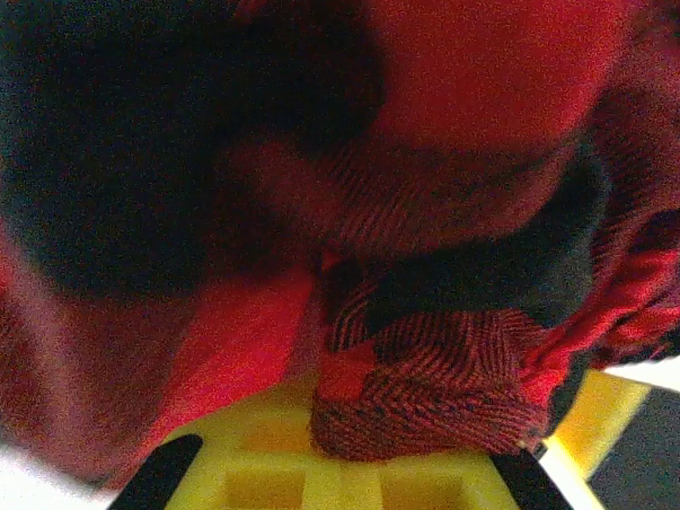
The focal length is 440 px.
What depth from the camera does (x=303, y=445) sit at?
0.069m

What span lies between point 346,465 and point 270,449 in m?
0.016

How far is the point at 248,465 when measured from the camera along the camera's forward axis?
0.058m

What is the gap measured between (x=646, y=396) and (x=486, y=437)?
4.09 inches

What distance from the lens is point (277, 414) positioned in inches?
2.79

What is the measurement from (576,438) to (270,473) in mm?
120

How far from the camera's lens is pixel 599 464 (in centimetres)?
13.2

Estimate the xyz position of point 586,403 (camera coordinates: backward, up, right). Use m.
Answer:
(-0.140, -0.047, 0.079)

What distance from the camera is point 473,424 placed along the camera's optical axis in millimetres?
61

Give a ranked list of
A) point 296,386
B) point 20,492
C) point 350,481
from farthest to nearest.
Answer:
point 20,492
point 296,386
point 350,481

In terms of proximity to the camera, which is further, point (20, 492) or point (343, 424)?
point (20, 492)

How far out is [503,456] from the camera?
59 millimetres

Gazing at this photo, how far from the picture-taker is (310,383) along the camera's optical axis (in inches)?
3.22

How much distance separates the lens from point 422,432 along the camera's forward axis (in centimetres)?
6.0

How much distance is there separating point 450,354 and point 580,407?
10.7cm

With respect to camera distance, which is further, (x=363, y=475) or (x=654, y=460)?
(x=654, y=460)

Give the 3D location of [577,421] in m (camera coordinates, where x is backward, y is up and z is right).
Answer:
(-0.140, -0.053, 0.076)

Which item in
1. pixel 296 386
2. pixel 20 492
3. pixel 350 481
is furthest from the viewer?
pixel 20 492

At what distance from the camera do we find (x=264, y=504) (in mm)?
60

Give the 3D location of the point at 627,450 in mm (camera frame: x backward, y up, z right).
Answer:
(-131, -59, 86)

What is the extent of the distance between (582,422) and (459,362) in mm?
106

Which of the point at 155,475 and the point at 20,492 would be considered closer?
the point at 155,475
